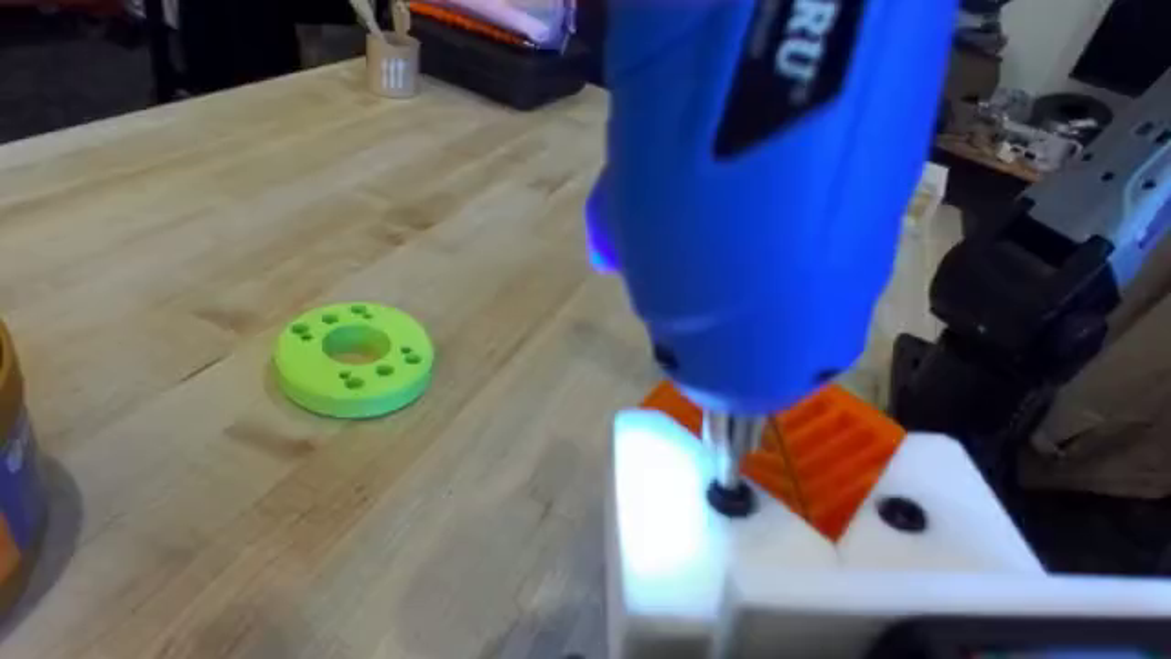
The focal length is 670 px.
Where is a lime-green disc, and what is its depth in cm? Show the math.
Location: (355, 354)
Edges: (275, 360), (432, 360)
Apparent size = 432 − 275 = 157 px
True size ≈ 8.6 cm
Depth = focal length × true size / apparent size = 670 × 8.6 / 157 = 36.7 cm
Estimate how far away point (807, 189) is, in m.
0.09
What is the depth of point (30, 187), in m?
0.49
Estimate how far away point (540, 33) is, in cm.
79.0
